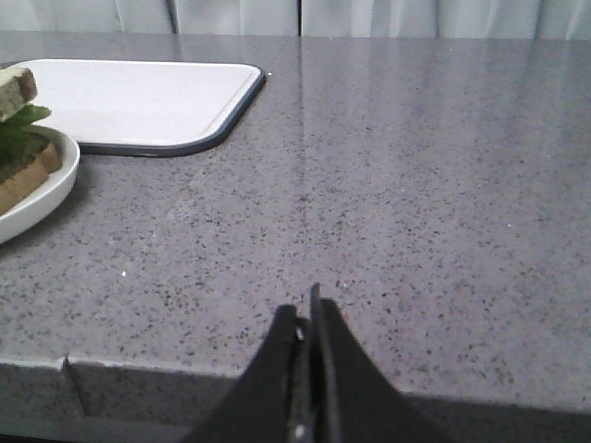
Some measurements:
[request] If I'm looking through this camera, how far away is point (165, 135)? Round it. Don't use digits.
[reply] Forty centimetres.
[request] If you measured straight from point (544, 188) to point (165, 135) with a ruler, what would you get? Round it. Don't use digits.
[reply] Twenty-nine centimetres.
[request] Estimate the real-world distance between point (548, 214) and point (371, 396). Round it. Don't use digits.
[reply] Twenty-seven centimetres.
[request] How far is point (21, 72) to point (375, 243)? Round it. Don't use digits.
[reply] Twenty-six centimetres.
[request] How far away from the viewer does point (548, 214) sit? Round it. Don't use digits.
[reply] Thirty centimetres.
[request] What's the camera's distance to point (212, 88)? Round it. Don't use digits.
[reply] Fifty centimetres.
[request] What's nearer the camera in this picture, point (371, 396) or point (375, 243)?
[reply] Point (371, 396).
